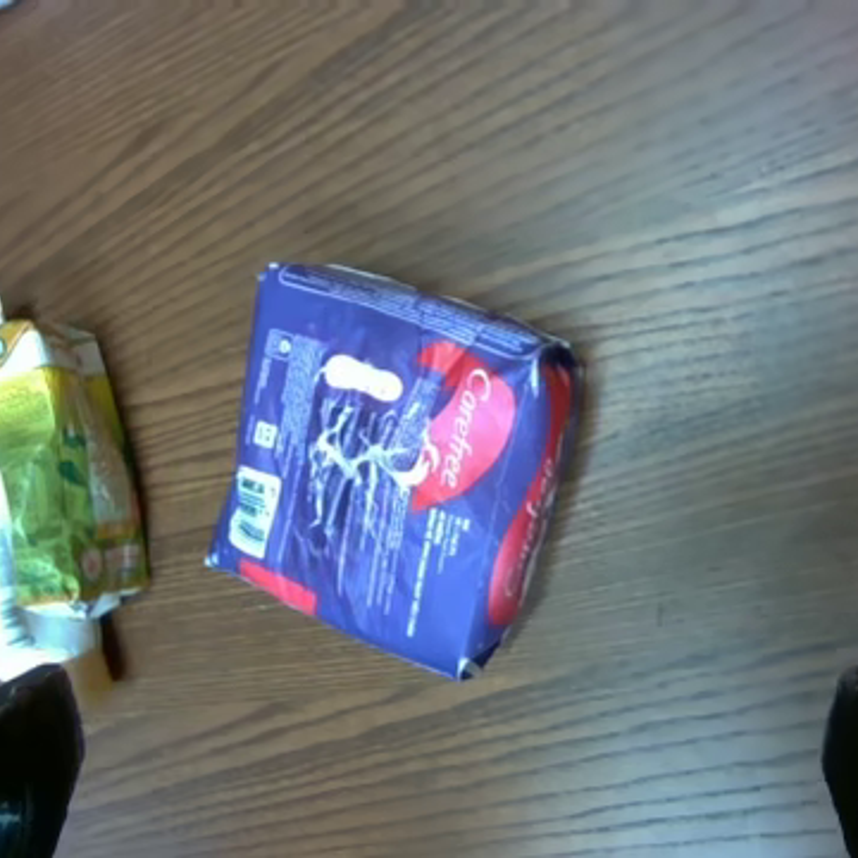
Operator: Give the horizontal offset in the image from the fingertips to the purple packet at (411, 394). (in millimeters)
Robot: 14 millimeters left
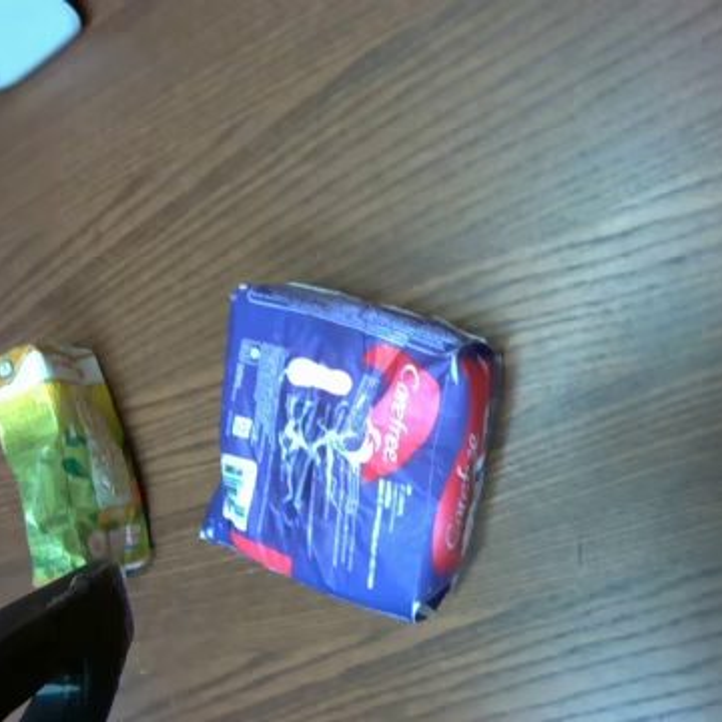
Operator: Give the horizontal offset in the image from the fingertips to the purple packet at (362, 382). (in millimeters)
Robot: 33 millimeters left
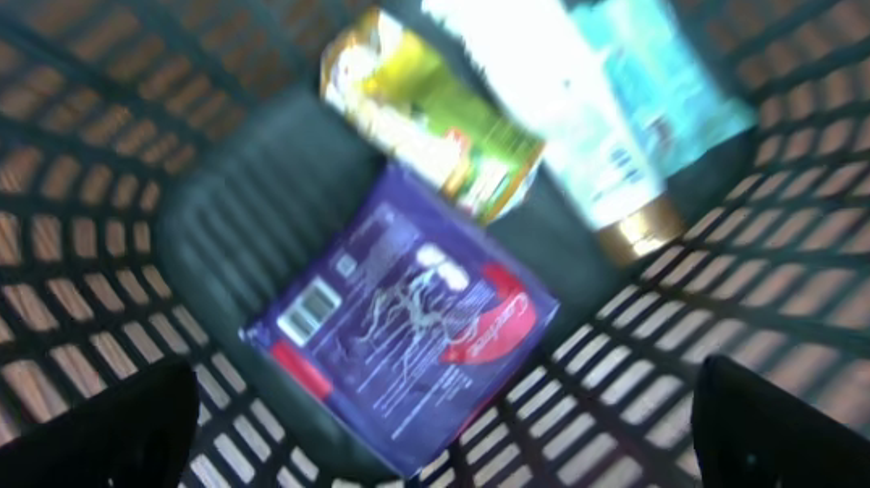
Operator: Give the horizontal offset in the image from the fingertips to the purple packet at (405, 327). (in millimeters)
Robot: 16 millimeters left
